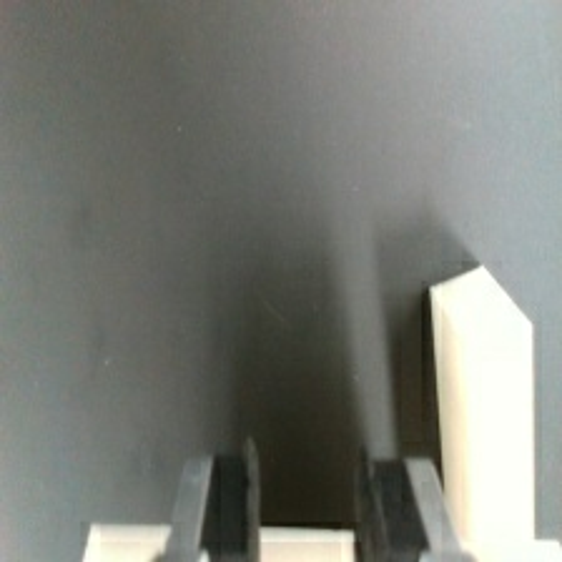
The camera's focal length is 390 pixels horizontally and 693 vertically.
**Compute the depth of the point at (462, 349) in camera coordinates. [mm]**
130

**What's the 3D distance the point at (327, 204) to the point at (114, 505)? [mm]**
113

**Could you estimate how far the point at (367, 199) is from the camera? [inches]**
5.7

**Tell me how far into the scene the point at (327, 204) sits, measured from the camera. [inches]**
5.7

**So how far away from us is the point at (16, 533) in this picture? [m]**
0.166

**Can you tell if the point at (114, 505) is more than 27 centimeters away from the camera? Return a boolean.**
false

